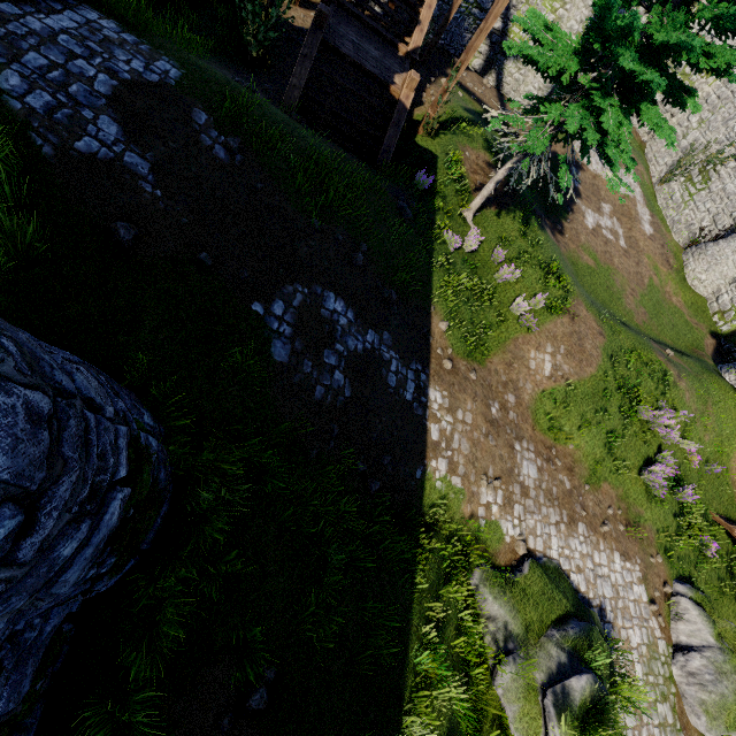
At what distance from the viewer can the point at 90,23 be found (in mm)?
6191

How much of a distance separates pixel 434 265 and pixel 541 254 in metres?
6.56

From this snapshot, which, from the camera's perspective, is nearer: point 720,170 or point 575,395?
point 575,395

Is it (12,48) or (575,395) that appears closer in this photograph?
(12,48)

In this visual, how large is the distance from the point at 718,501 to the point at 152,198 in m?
22.0

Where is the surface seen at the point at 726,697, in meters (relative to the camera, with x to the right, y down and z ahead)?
(9.79, 9.00, 10.05)

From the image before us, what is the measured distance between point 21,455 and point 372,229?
8.35 metres

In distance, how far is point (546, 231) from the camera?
54.0ft

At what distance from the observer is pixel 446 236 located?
1181cm

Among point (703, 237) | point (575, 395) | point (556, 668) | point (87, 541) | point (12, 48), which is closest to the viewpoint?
point (87, 541)

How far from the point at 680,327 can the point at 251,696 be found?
85.9ft

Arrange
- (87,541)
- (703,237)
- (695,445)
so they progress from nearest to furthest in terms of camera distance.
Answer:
1. (87,541)
2. (695,445)
3. (703,237)

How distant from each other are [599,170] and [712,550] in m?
22.0

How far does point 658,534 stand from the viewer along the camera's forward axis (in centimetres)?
1265

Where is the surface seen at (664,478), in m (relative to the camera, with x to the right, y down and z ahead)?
(11.13, 4.17, 13.83)

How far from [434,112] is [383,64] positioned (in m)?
2.27

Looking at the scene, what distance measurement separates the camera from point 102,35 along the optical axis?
20.4 ft

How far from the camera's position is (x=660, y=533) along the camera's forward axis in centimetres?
1272

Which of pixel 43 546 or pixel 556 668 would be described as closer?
pixel 43 546

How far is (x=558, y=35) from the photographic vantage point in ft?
33.2

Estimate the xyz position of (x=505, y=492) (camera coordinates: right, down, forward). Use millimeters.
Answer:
(3758, 3412, 10062)

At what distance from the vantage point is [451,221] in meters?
12.8

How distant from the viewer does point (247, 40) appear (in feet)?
37.8
